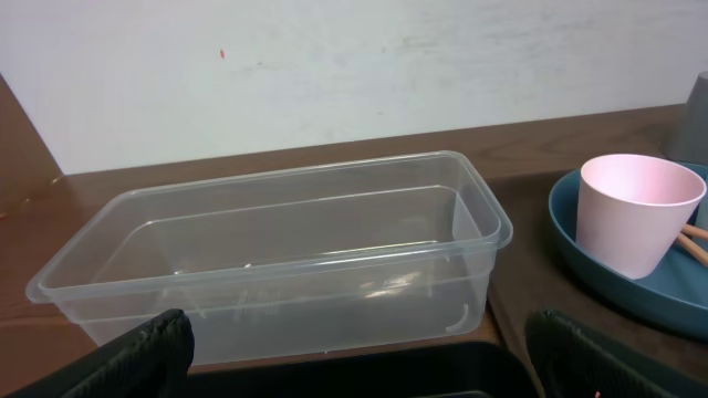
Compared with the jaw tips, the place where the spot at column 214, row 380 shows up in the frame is lower.
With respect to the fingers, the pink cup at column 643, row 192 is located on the right.
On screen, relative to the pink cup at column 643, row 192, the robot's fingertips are lower.
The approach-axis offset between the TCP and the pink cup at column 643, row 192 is 18.7 cm.
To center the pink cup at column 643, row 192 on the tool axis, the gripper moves 22.9 cm to the right and 4.8 cm down.
